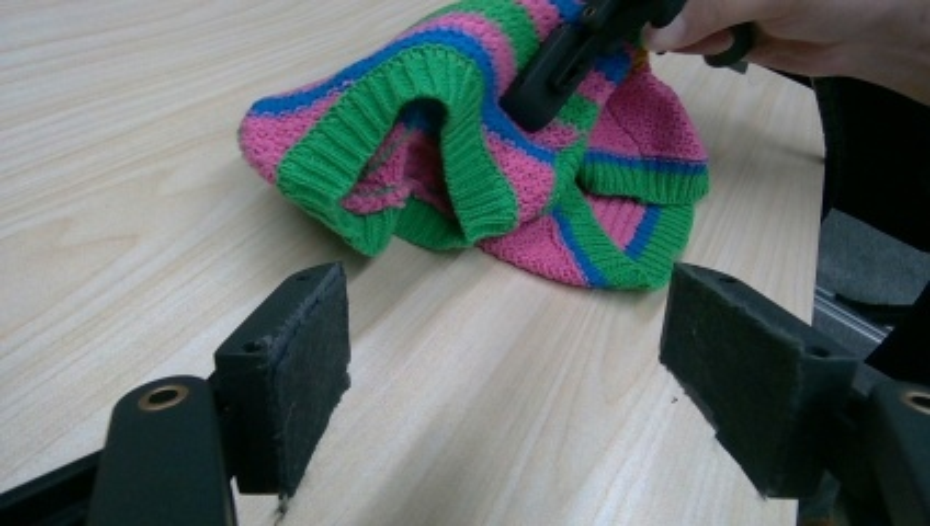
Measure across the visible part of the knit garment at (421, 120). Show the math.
Actual size ≈ 19.4 cm
Endpoints: (268, 98), (705, 162)
Size in pixels = √((705 − 268)² + (162 − 98)²) = 442 px
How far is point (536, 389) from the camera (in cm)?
16.4
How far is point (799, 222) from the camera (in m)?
0.266
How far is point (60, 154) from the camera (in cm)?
18.5
